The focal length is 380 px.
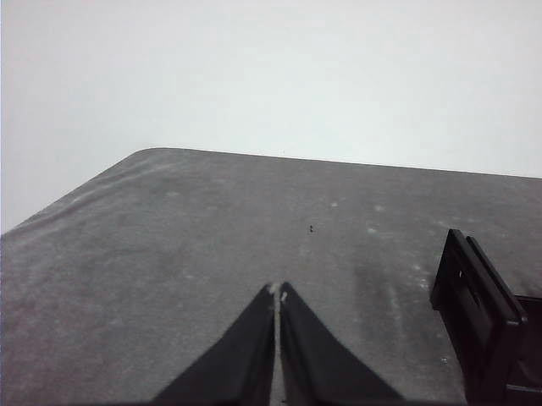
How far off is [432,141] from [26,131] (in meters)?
0.791

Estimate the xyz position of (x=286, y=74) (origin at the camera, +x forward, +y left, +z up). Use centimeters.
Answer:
(68.4, -1.6, 23.0)

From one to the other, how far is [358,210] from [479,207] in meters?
0.185

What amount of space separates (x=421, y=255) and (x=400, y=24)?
40.5 centimetres

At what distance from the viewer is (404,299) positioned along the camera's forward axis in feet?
1.206

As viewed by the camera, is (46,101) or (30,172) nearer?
(46,101)

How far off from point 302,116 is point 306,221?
275 millimetres

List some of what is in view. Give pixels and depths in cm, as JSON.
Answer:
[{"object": "rack", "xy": [487, 317], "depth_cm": 25.6}]

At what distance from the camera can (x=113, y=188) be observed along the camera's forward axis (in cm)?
58.1

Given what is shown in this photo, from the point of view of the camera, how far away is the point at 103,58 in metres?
0.707

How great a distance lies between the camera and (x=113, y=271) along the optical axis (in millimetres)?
387

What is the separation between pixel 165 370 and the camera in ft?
0.925

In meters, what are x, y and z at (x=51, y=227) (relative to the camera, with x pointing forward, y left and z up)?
(0.466, 0.272, -0.029)

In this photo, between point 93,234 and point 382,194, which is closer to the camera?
point 93,234

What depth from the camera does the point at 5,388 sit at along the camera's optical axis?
26.1 cm

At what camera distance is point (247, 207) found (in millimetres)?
537

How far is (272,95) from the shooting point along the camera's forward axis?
70.0 cm

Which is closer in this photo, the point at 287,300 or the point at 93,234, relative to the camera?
the point at 287,300
